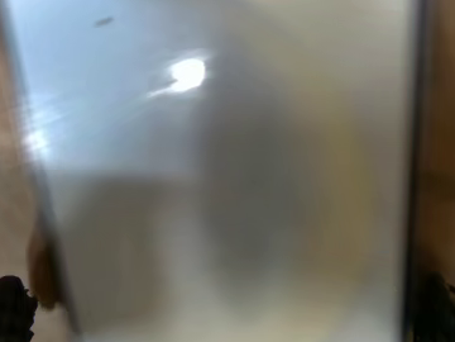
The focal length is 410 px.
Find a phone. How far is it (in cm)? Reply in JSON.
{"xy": [215, 46], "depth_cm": 7.8}
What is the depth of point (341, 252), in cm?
8.9
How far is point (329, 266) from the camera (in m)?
0.089
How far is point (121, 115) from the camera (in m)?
0.083
